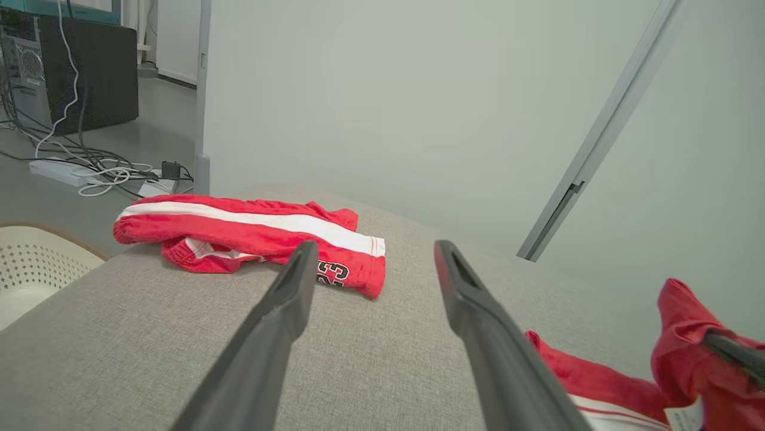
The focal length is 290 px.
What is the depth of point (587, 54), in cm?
61.9
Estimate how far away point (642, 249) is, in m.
0.77
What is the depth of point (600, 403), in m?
0.24
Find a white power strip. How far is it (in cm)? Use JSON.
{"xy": [57, 171], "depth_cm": 96.8}
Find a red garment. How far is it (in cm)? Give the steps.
Location: (216, 232)
Edges: (118, 217), (384, 255)
Size in pixels = √((384 − 118)² + (255 − 217)²) = 269 px
Real size ≈ 29.0 cm
Distance = focal length × real size ÷ size in pixels = 290 × 29.0 ÷ 269 = 31.3 cm
